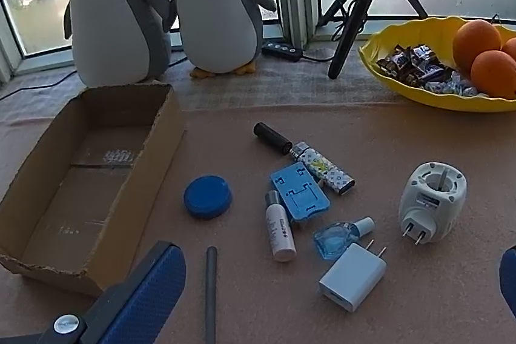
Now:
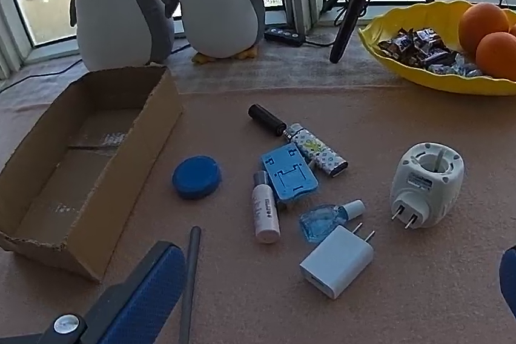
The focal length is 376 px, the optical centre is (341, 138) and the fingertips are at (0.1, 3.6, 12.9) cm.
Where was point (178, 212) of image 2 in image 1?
[191, 232]
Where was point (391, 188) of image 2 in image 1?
[399, 206]
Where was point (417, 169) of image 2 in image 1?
[425, 189]
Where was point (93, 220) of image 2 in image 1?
[109, 245]
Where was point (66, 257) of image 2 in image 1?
[86, 283]
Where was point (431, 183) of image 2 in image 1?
[438, 202]
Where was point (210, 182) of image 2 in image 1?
[222, 202]
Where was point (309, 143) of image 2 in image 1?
[317, 162]
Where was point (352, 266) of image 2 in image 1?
[368, 281]
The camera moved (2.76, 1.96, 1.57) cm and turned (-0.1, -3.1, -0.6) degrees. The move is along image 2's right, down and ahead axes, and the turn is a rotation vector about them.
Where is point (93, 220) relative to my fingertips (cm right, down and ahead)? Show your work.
Match in image 1: (109, 245)
Lens distortion: too large to triangulate
Depth by eye ~ 26.7 cm
Right of the camera ~ -21.4 cm
Down from the camera ~ 7.1 cm
Offset = (right, down, depth) - fingertips = (-21.4, 7.1, 26.7) - (0.1, 3.6, 12.9) = (-21.5, 3.5, 13.8) cm
Between the fingers? no
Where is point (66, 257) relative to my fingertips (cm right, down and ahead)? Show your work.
Match in image 1: (86, 283)
Lens distortion: too large to triangulate
Depth by eye ~ 23.7 cm
Right of the camera ~ -22.7 cm
Down from the camera ~ 9.9 cm
Offset = (right, down, depth) - fingertips = (-22.7, 9.9, 23.7) - (0.1, 3.6, 12.9) = (-22.8, 6.3, 10.8) cm
Between the fingers? no
